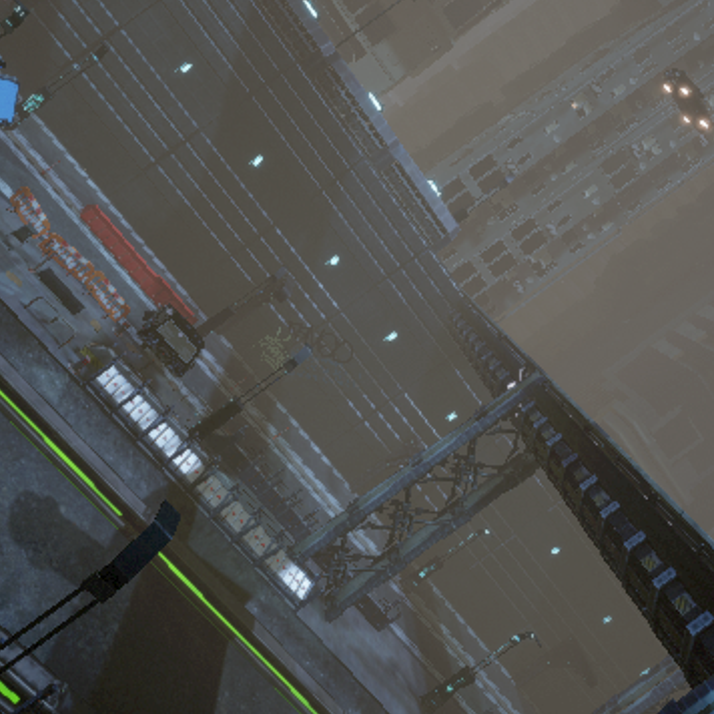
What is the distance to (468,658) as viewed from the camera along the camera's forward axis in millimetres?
38564

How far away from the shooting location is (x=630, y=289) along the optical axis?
64.6 m

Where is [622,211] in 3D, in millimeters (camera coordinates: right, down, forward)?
(22067, -12054, 50067)

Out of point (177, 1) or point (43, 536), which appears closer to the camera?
point (43, 536)

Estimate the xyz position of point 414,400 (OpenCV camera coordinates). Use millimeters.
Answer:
(3525, 2373, 38273)

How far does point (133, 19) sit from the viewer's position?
31215 mm

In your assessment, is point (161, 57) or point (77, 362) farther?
point (161, 57)

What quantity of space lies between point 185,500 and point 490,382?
12.4 metres

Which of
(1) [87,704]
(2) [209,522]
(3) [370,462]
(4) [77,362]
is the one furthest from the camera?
(3) [370,462]

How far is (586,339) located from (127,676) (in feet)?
188

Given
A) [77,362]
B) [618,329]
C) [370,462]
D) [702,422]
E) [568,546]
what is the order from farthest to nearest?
[618,329], [702,422], [568,546], [370,462], [77,362]

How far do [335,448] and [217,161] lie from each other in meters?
17.4

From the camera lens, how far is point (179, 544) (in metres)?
21.4

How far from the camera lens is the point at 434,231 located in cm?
3545

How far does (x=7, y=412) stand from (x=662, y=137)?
1884 inches

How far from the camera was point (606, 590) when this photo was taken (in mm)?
42643

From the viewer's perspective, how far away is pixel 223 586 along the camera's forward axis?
872 inches

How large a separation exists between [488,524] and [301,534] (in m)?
16.7

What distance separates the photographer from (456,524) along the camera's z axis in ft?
81.5

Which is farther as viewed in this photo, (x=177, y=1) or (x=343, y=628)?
(x=177, y=1)

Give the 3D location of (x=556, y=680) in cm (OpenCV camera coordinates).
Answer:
(1359, 2137, 4482)

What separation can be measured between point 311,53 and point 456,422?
22.3 metres

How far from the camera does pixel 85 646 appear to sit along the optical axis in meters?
17.0
